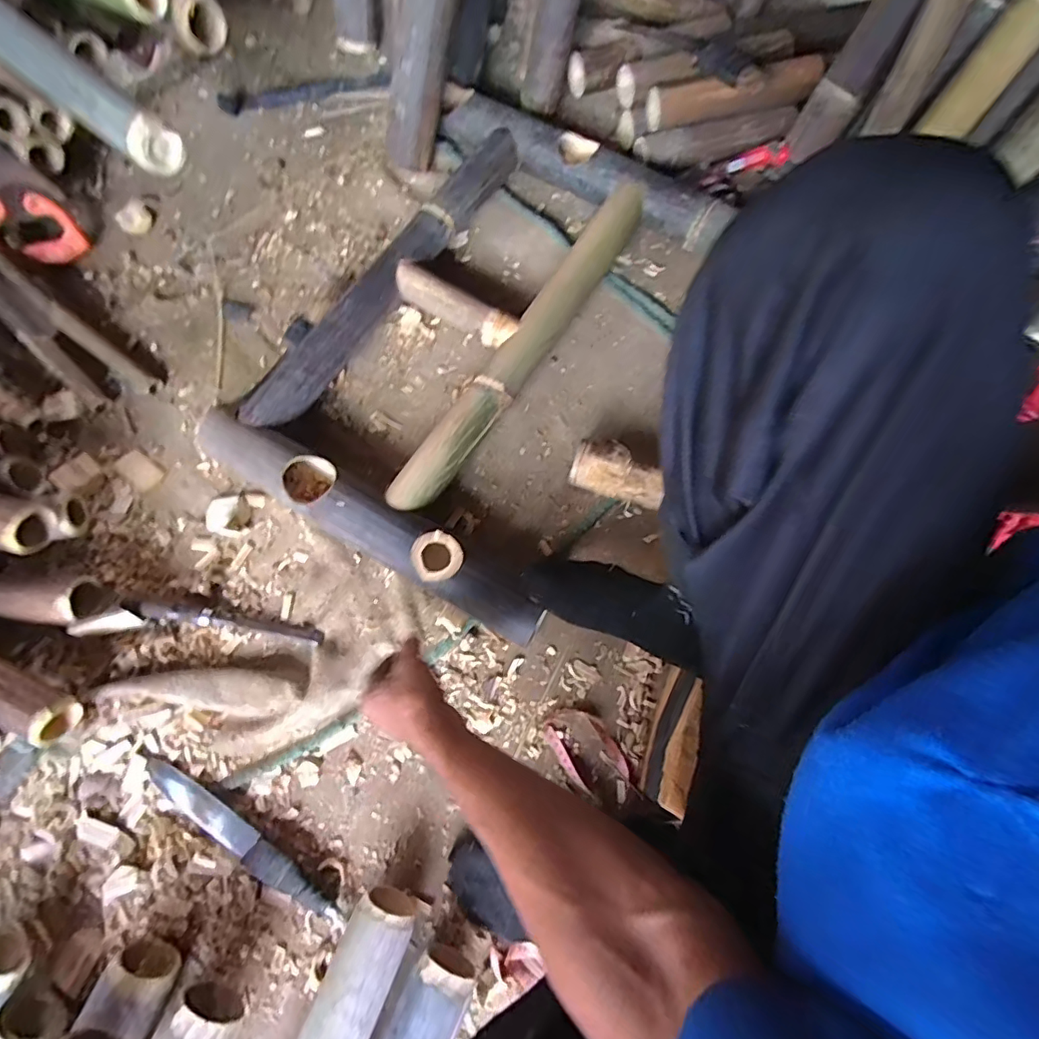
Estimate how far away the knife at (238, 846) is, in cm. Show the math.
Edges: (144, 757), (339, 928)
Real span across the view ~ 28.7 cm
Span in pixels = sqrt((339 - 144)**2 + (928 - 757)**2) = 259 px
Focal length ~ 530 px
Distance = focal length * real span / span in pixels = 530 * 28.7 / 259 = 58.7 cm
